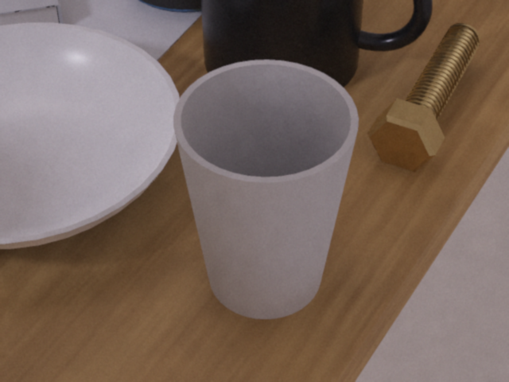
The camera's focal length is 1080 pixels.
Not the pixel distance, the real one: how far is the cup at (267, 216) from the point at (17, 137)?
The actual distance between the cup at (267, 216) and the point at (17, 137) is close to 0.190 metres.
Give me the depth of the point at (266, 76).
The z-distance from the camera to the point at (266, 76) is 0.457 metres.
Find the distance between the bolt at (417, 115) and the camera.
The bolt at (417, 115) is at a depth of 0.528 metres.
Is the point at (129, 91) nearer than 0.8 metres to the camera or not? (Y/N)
Y
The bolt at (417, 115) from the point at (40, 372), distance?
Taking depth into account, the bolt at (417, 115) and the point at (40, 372) are 0.216 metres apart.
